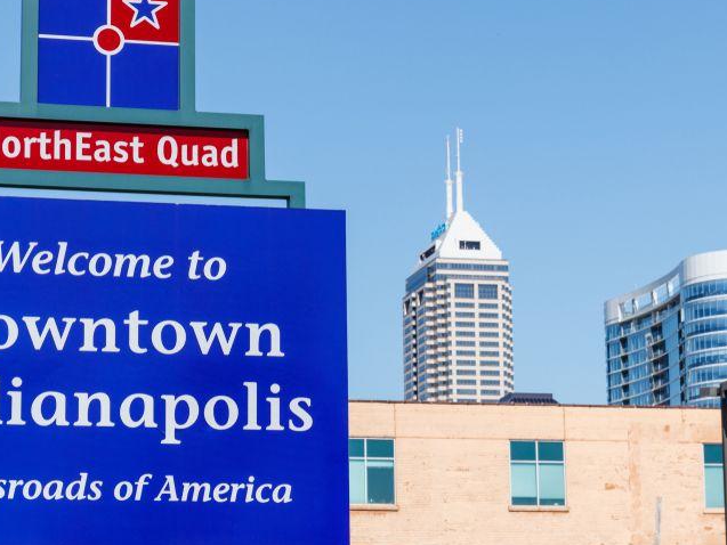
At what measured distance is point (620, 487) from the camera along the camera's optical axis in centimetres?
5916

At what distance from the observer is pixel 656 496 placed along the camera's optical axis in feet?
195

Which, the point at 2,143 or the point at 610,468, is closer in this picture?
the point at 2,143

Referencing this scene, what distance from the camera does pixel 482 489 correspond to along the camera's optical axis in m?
58.1

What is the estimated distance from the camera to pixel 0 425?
1553 cm

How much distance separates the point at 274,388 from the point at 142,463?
1422mm

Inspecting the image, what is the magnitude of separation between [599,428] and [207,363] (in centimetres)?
4456

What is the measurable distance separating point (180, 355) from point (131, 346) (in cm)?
46

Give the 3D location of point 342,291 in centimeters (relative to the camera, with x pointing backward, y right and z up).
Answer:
(-1653, -20, -18)

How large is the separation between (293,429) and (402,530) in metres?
41.4

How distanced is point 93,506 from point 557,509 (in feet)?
145

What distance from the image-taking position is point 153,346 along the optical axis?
1603 centimetres

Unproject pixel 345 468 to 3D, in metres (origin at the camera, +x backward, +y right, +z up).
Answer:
(-16.42, -0.17, -1.85)

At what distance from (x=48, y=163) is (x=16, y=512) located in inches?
129

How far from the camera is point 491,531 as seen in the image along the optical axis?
57863 mm

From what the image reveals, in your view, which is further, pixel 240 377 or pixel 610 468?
pixel 610 468

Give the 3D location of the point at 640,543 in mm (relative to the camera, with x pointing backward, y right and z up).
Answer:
(-58968, 9409, -9198)

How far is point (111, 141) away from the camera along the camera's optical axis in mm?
16385

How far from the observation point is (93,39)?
1658 cm

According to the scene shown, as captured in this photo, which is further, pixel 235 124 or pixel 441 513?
pixel 441 513

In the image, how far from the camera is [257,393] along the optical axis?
16.2 metres
